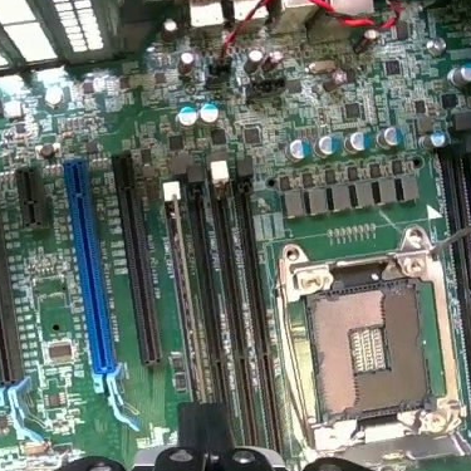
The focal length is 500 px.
<question>How far do you reckon the ram at (181, 304) is from the open CPU socket at (367, 348)? Report lengths in centimetres. Just the number.</question>
<answer>8.6</answer>
<question>How wide is the open CPU socket from the gripper's point of view? Report lengths in centimetres. Just the number.</question>
<answer>7.8</answer>
<question>What's the depth of the open CPU socket in this frame? Report lengths in centimetres. Just the number.</question>
<answer>22.0</answer>
